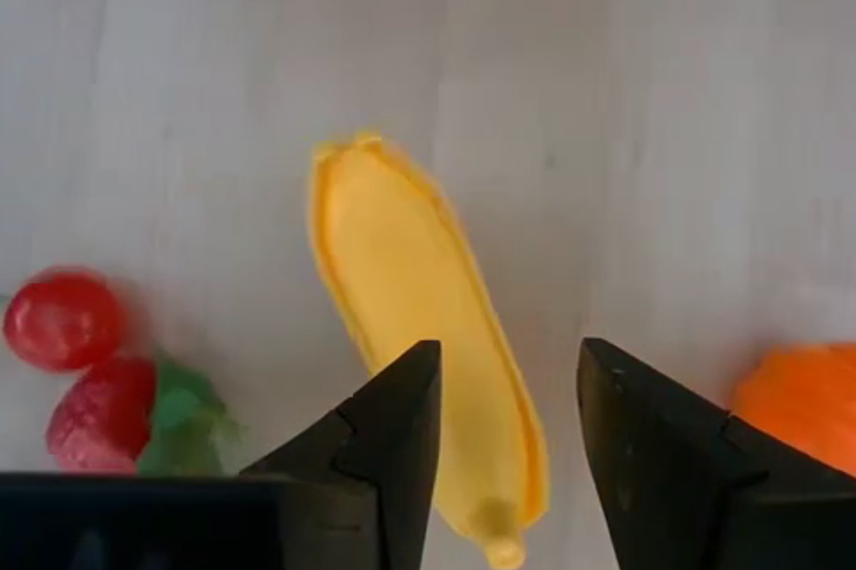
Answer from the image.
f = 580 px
Prompt: Check whether the end effector's approach axis comes within 4.3 centimetres of the strawberry @ (100, 419).
Response: No.

Prompt: My fingers need to get to the yellow toy banana @ (400, 276). Left or right, up or down, forward or back, by how much each?
Response: 2 centimetres to the left, 1 centimetre up and 2 centimetres forward to reach the yellow toy banana @ (400, 276).

